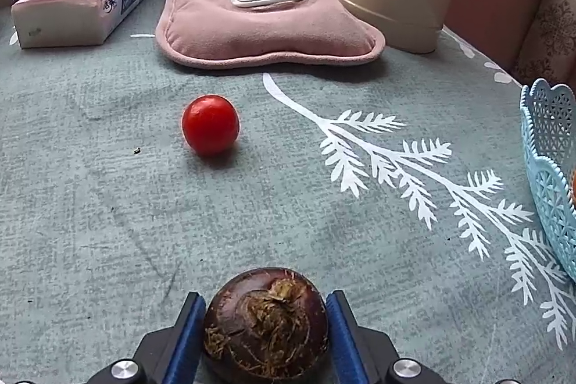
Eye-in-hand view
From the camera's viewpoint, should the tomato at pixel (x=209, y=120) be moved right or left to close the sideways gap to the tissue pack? Left
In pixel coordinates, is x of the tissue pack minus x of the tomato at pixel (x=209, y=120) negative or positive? Negative
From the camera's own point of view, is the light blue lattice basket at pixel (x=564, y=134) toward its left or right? Right
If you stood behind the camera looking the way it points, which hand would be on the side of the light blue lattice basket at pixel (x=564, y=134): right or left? Right
